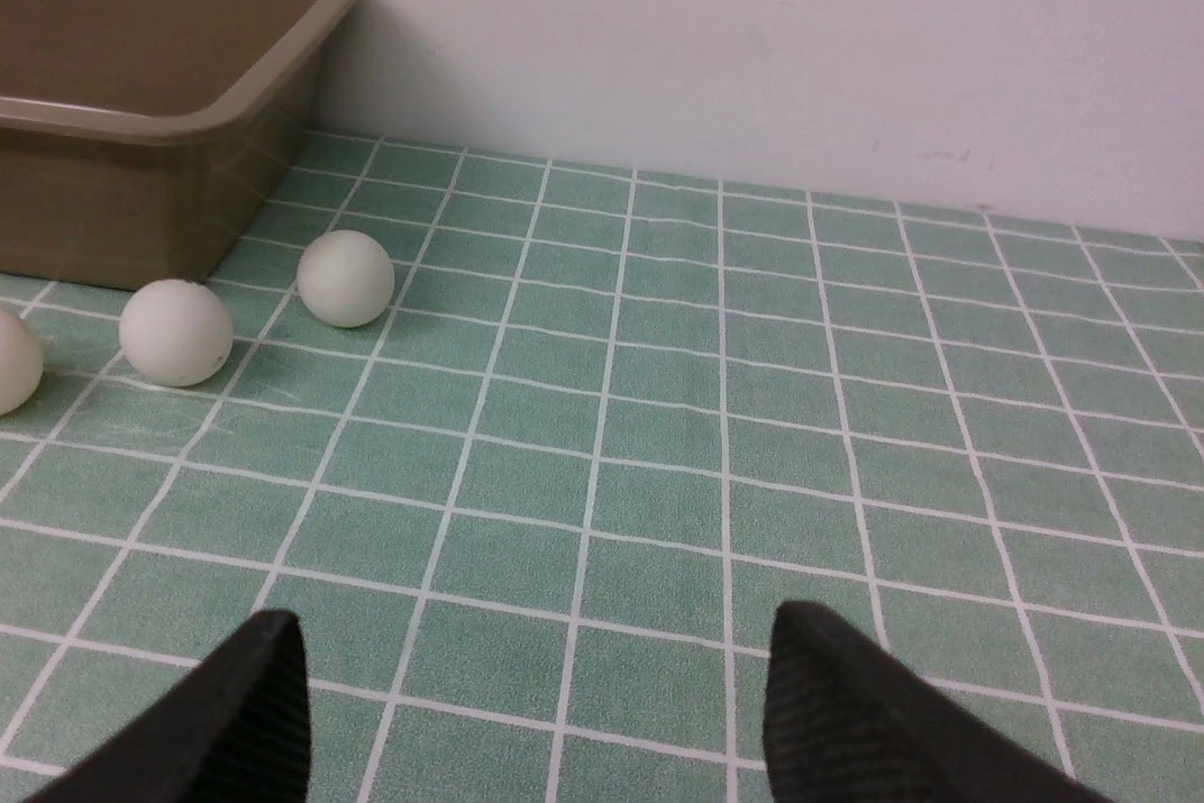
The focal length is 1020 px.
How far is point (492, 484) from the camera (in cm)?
36.1
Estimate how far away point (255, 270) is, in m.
0.47
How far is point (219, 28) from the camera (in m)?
0.54
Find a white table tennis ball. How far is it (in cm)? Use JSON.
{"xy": [343, 273], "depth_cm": 41.0}
